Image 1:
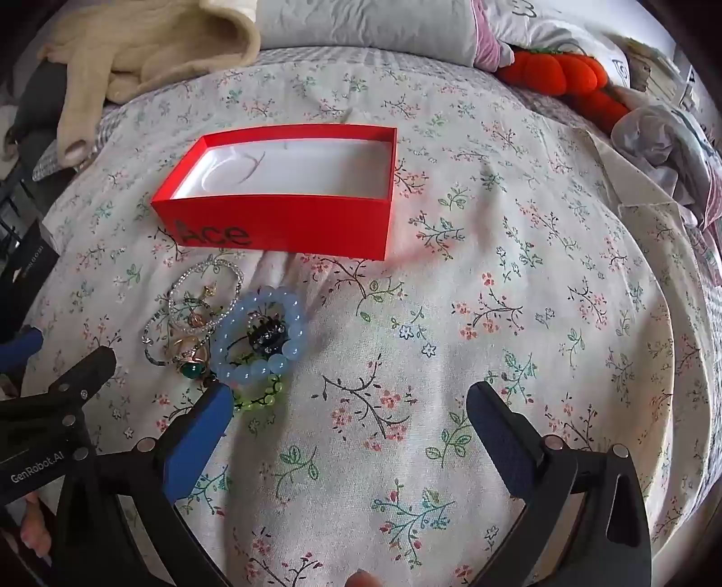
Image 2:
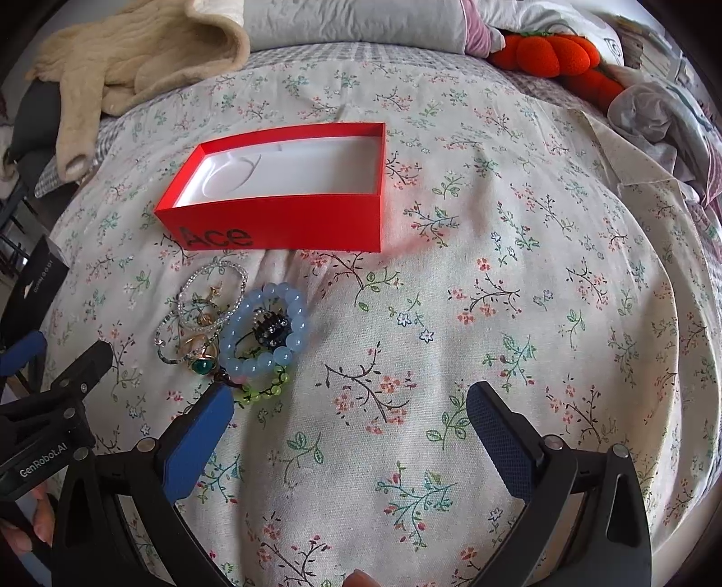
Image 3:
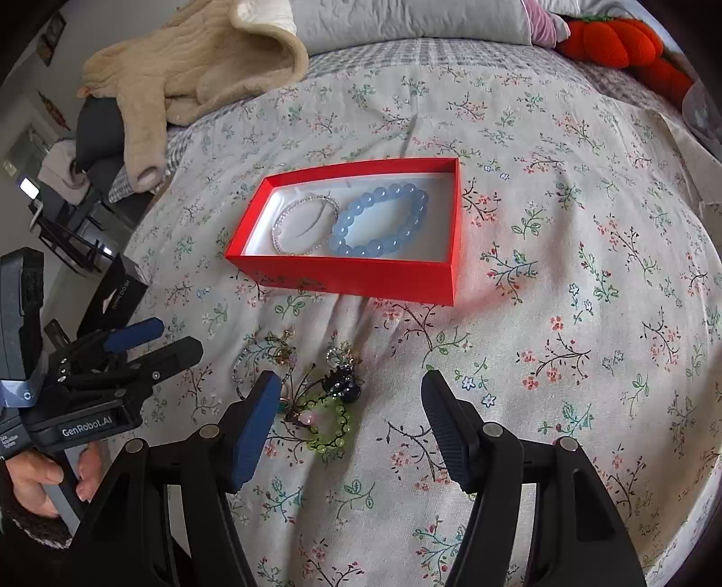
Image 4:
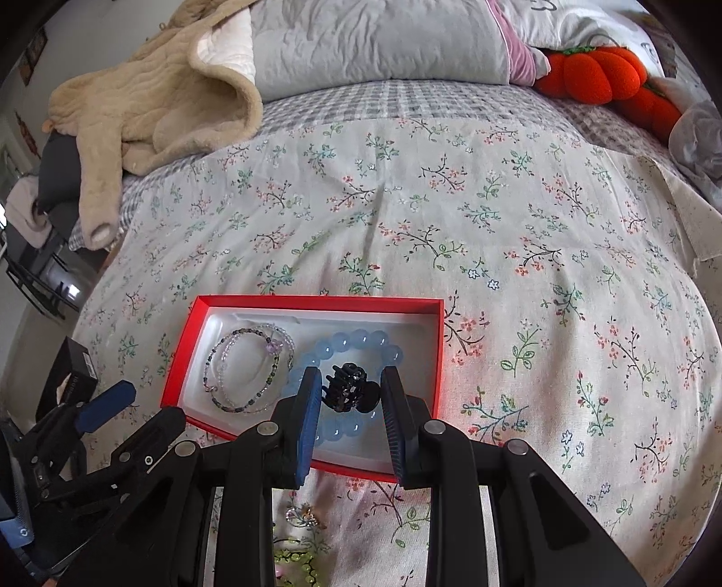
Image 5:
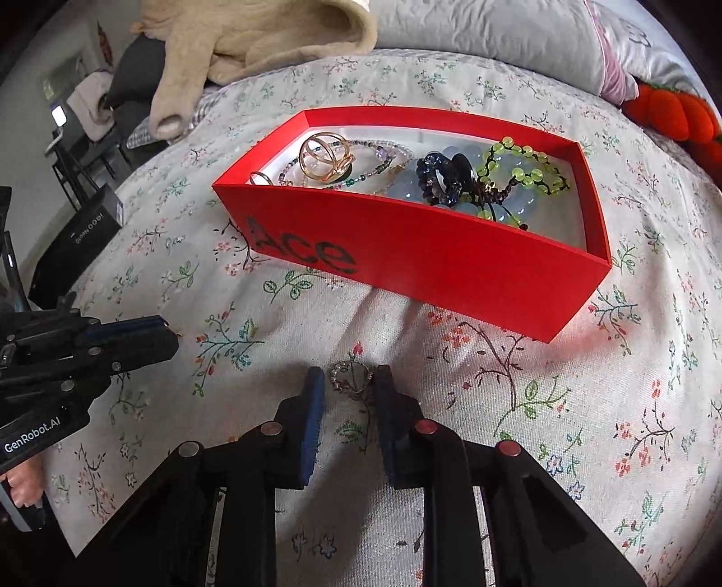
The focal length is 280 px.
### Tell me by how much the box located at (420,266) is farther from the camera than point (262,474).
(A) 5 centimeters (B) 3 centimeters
A

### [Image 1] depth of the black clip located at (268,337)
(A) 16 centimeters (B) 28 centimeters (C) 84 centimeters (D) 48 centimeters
A

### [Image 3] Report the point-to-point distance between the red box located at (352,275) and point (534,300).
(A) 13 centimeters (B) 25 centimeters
A

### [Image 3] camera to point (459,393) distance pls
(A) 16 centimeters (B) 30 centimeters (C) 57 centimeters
A

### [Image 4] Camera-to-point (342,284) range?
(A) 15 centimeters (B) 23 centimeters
B

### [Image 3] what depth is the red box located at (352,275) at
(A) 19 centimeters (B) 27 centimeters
A

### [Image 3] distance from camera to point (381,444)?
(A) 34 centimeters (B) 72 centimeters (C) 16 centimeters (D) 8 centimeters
C

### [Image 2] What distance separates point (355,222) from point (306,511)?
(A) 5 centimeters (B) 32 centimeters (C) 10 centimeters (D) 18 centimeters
D

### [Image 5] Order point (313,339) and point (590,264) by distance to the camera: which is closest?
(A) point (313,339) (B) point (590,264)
B

